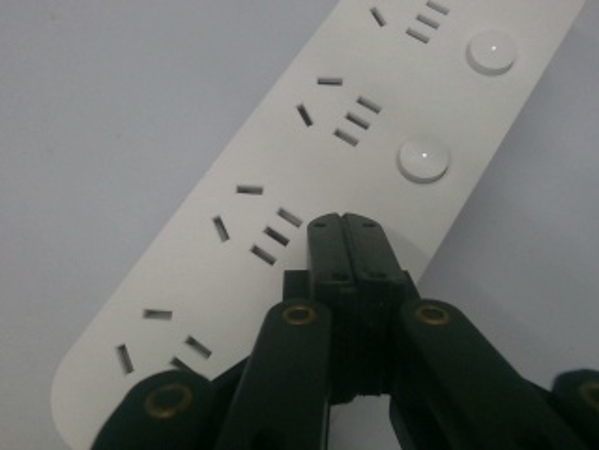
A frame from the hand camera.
Q: Which way would you flick the round button located at (x=491, y=53), right or left from the camera's view, to shrink its gap to the power strip?
A: left
Q: If a waterline drawn on the image rose steadily from its bottom edge, which of the round button located at (x=491, y=53) or the power strip would it reach first?
A: the power strip
Q: If the items were listed from top to bottom as they appear in the image, would the round button located at (x=491, y=53) come after the power strip?
A: no
Q: To line the round button located at (x=491, y=53) up vertically with the power strip in the picture, must the round button located at (x=491, y=53) slide to the left?
A: yes
